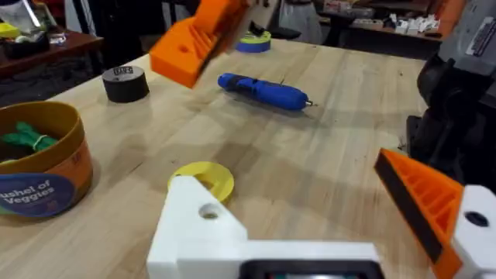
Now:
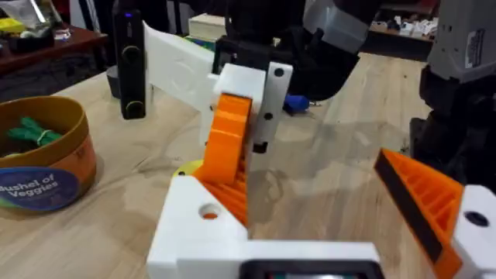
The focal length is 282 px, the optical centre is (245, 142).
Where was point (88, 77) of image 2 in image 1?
[83, 81]
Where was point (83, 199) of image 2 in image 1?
[80, 204]
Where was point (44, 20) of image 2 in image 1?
[39, 24]
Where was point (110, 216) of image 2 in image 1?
[107, 221]
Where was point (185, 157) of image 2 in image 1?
[182, 160]
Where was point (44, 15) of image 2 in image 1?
[39, 20]
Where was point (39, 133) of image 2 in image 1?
[35, 138]
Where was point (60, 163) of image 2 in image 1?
[55, 169]
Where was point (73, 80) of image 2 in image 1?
[68, 85]
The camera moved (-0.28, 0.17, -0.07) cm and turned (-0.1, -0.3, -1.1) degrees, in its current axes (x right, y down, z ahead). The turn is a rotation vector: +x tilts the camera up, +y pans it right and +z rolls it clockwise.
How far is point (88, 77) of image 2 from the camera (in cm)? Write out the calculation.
Match in image 1: (83, 81)
Lens distortion: small
Corrected for the turn = (83, 81) rotated by (0.1, 0.3, 1.1) degrees = (86, 78)
Shift in x = 86 − 88 = -2 px, too small to triangulate
Depth ≈ 276.7 cm
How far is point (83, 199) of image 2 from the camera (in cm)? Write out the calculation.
Match in image 1: (80, 204)
Lens distortion: small
Corrected for the turn = (80, 204) rotated by (0.1, 0.3, 1.1) degrees = (81, 200)
Shift in x = 81 − 83 = -2 px, too small to triangulate
Depth ≈ 36.9 cm
